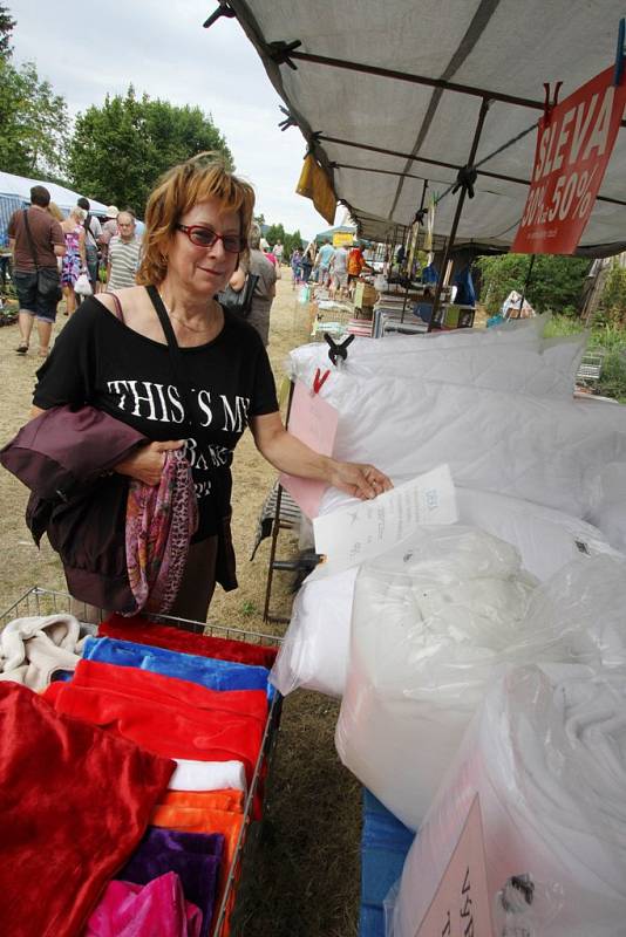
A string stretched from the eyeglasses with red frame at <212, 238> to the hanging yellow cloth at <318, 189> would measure 2.2m.
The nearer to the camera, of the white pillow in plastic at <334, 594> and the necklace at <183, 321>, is the white pillow in plastic.
